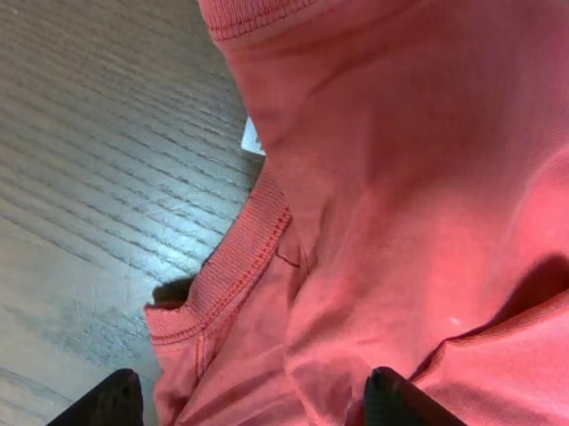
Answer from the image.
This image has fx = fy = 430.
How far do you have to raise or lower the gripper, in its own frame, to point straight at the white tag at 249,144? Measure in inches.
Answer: up: 1.3 inches
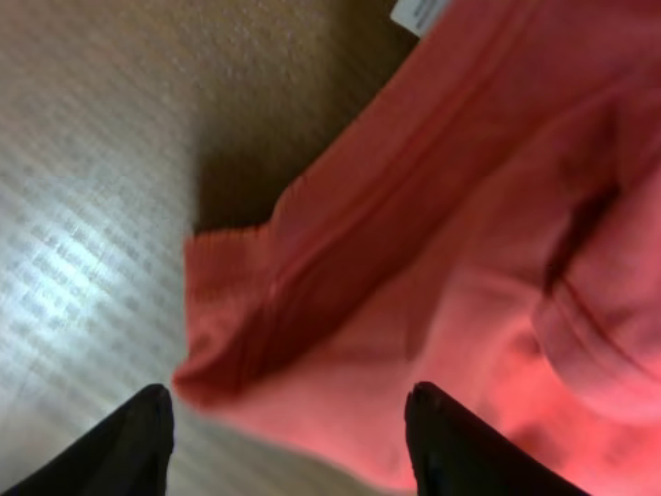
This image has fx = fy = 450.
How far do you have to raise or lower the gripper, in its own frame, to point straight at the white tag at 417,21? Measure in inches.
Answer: up: 2.9 inches
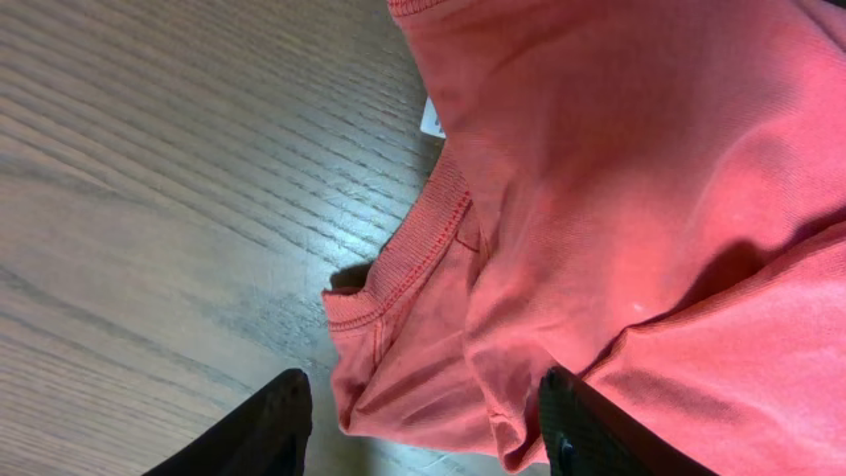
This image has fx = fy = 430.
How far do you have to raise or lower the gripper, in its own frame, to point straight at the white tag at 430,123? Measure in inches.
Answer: up: 1.6 inches
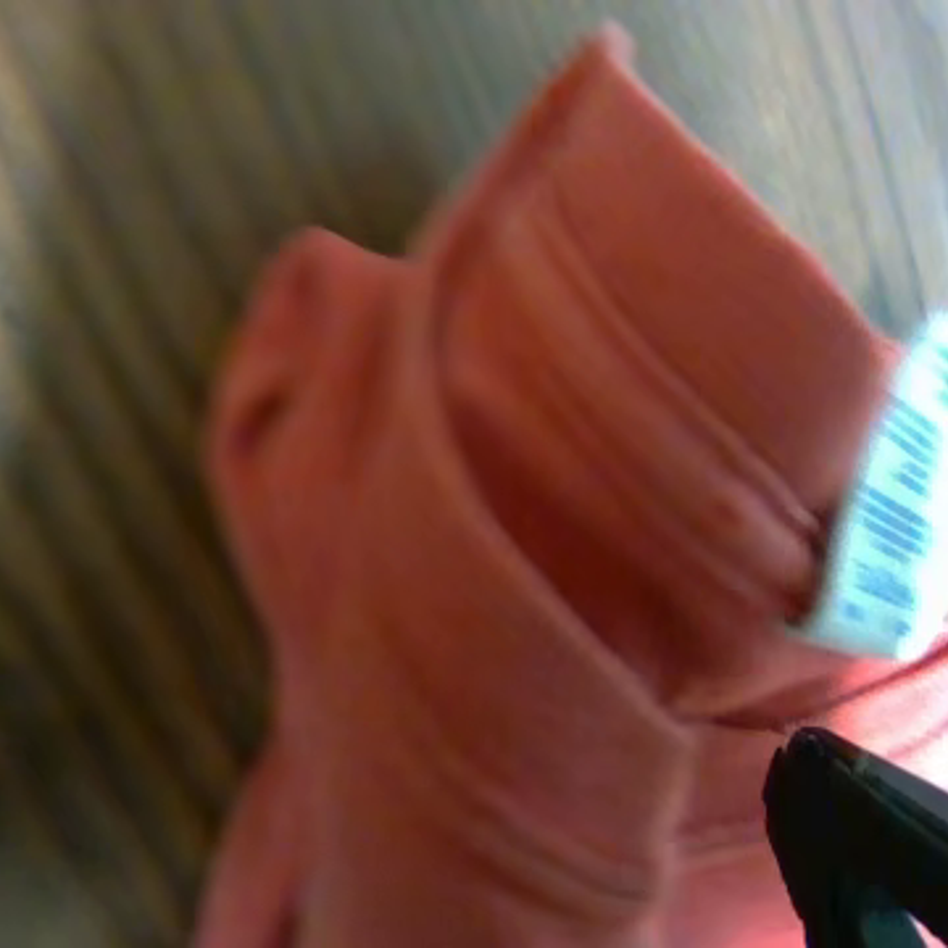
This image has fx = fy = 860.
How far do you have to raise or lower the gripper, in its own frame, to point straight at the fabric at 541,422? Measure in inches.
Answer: up: 1.6 inches
